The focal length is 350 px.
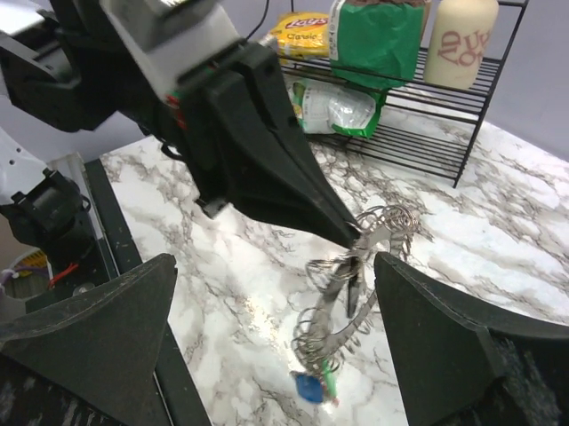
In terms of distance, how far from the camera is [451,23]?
465mm

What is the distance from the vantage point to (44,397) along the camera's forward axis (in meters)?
0.07

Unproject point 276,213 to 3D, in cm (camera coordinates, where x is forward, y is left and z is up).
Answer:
(23.5, 0.7, 0.1)

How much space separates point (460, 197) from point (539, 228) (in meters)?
0.12

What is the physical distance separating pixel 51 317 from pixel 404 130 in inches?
28.14

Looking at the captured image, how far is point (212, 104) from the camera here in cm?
16.9

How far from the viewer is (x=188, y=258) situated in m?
0.53

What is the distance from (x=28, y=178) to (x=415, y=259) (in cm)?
51.6

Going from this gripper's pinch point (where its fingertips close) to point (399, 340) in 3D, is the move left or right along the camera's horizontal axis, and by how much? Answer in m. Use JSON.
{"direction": "right", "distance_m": 0.043}

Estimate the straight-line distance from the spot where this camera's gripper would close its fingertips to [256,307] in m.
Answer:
0.33

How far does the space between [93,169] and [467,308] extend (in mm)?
761

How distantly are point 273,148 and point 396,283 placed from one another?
0.344ft

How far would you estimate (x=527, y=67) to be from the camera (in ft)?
1.99

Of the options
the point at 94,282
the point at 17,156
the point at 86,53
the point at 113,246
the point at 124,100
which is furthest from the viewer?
the point at 113,246

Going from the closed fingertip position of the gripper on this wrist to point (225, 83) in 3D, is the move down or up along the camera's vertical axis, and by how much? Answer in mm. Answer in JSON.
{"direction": "up", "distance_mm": 83}

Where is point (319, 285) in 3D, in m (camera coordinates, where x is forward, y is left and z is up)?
(0.476, -0.045, -0.096)

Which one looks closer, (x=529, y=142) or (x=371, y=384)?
(x=371, y=384)

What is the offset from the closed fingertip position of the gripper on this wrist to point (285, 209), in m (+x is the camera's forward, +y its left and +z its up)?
(0.080, -0.005, 0.023)

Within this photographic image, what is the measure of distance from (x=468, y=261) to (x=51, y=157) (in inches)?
31.47

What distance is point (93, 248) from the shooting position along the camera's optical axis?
1.774 feet

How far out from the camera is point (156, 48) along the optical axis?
15.2cm

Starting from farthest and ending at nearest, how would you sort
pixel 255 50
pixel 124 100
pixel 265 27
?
pixel 265 27
pixel 124 100
pixel 255 50

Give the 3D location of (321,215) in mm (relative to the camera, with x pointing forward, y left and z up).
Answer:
(213, -21, 0)

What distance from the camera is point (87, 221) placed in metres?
0.58

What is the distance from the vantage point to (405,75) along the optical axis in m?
0.53

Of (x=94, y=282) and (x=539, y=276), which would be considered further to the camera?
(x=94, y=282)

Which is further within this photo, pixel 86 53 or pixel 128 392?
pixel 86 53
